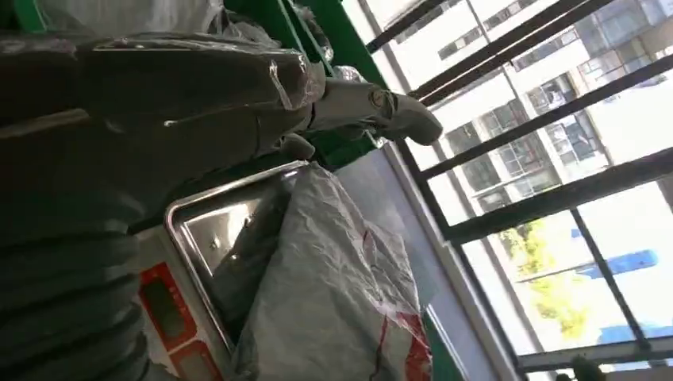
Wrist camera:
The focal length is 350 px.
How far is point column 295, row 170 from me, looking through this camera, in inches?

Approximately 18.6 inches.

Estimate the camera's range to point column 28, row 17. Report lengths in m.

It's about 0.302 meters away.

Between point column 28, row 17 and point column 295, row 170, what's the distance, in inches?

I get 11.9 inches.

